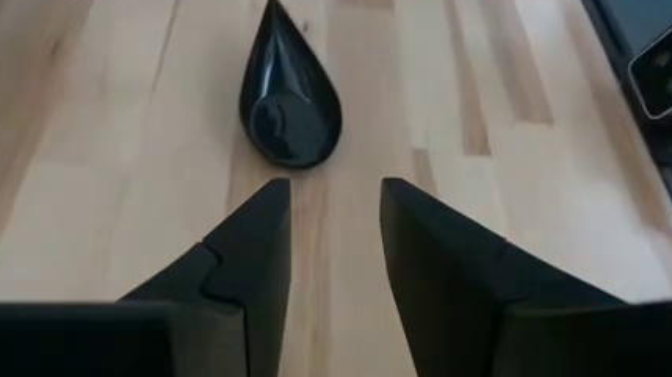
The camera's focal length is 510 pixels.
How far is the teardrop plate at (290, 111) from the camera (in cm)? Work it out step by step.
Real span ≈ 4.8 cm
Edges: (239, 111), (319, 65)
Span in pixels = √((319 − 239)² + (111 − 65)²) = 92 px
Distance from the camera = focal length × real span ÷ span in pixels = 510 × 4.8 ÷ 92 = 26.6 cm
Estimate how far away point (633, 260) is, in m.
0.242
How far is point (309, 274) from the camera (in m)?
0.214
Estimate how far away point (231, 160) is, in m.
0.239
